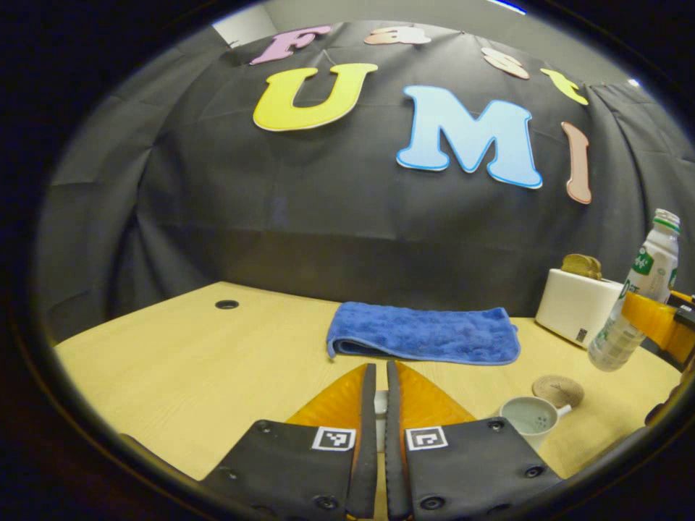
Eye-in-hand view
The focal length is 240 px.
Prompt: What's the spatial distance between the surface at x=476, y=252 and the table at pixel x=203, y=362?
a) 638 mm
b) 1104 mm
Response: a

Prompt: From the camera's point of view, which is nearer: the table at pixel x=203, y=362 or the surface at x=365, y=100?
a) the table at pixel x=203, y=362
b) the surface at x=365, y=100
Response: a

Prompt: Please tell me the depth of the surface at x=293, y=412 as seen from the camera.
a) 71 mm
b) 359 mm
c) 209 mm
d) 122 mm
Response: c

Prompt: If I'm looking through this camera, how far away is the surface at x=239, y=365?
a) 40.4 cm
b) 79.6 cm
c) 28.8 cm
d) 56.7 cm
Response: c

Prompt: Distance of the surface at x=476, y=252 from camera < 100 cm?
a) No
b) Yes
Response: b

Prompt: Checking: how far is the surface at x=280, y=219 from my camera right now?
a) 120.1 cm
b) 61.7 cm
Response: b

